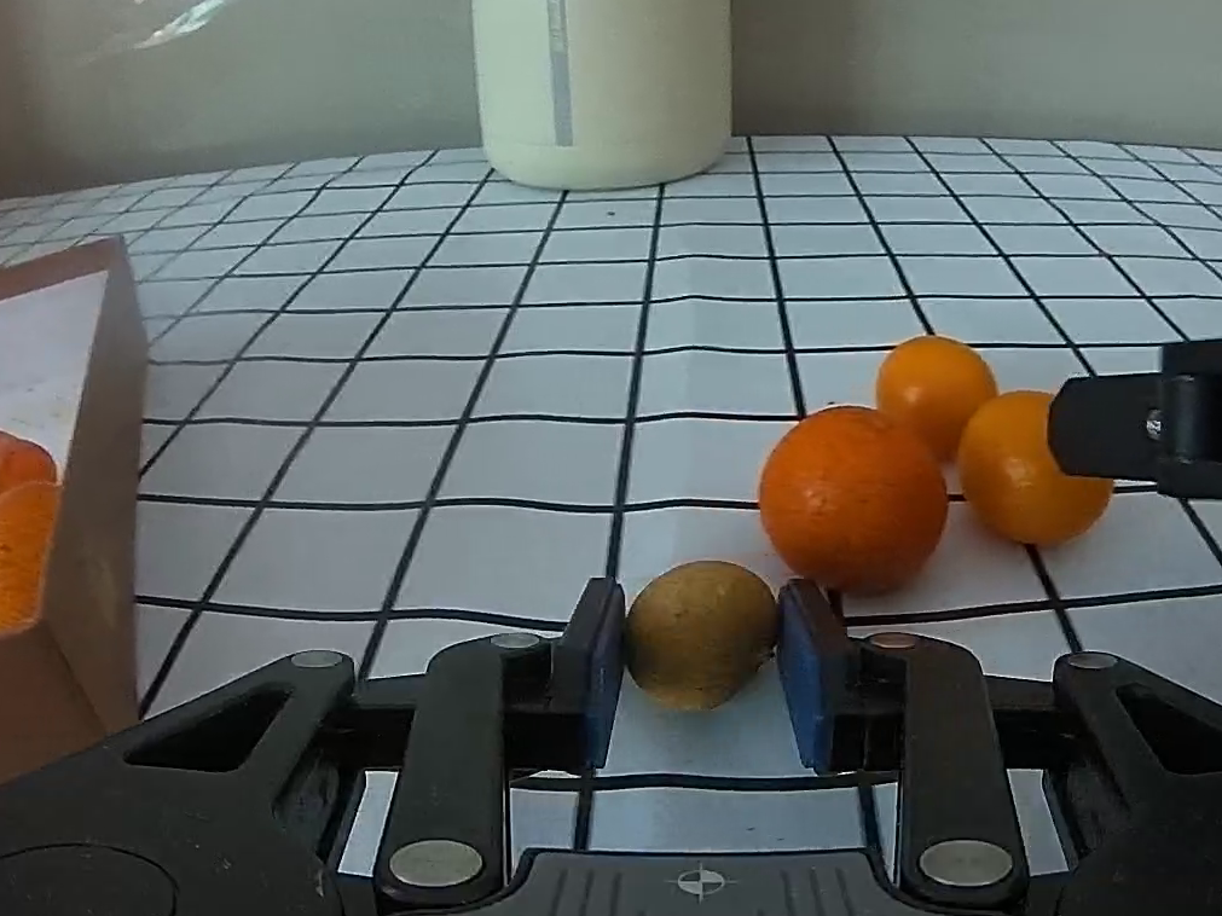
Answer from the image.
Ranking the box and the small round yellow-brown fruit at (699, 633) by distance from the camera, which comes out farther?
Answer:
box
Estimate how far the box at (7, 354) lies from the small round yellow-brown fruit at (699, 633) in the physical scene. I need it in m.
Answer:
0.277
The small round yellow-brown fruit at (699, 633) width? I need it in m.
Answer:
0.026
